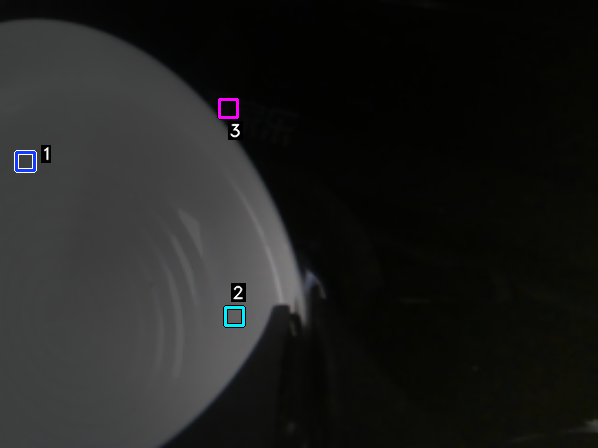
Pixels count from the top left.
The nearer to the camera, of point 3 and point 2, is point 2.
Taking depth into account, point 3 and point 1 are 3 inches apart.
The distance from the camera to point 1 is 6 inches.
